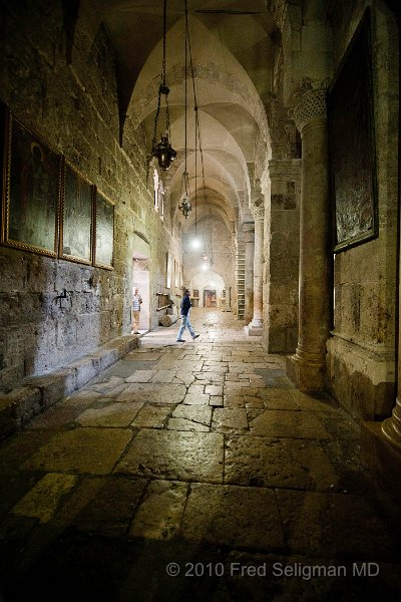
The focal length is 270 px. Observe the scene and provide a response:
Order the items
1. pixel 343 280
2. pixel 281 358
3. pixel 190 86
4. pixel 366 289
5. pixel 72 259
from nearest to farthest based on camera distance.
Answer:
1. pixel 366 289
2. pixel 343 280
3. pixel 72 259
4. pixel 281 358
5. pixel 190 86

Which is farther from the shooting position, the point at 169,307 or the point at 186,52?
the point at 169,307

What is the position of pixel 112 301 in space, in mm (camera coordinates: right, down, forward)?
(-1865, 11, 5734)

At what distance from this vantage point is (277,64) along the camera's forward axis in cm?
532

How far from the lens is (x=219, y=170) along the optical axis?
13.4 m

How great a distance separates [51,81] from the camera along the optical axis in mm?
3479

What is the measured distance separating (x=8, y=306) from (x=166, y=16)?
20.3 ft

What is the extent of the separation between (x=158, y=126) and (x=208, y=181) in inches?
317

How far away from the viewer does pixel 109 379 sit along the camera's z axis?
13.0 feet

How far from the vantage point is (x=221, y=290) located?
90.2ft

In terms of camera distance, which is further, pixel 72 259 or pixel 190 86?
pixel 190 86

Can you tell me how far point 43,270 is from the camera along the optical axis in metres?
3.38

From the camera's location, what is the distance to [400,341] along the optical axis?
6.30ft

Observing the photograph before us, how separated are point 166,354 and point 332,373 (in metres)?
3.33

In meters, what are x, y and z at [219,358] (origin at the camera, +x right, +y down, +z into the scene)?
(0.37, 1.14, 5.34)

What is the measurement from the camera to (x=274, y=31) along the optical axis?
535 cm

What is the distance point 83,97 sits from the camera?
4.34m

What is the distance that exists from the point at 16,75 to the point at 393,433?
474 cm

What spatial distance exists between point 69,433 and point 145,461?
846mm

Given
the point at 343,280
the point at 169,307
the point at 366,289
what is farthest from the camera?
the point at 169,307

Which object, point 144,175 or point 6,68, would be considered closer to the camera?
point 6,68

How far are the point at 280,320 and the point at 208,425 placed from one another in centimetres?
383

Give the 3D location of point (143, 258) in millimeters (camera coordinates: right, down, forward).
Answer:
(-1833, -1379, 8727)
